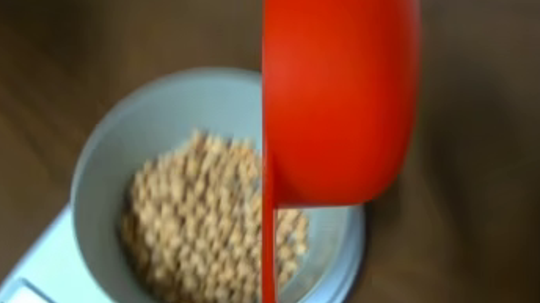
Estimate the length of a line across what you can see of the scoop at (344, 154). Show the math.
True size ≈ 2.8 cm
Opposite edges: (264, 154), (404, 154)
Size in the image = 404 - 264 = 140 px
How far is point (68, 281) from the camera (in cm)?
27.4
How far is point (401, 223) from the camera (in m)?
0.307
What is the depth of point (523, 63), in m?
0.342
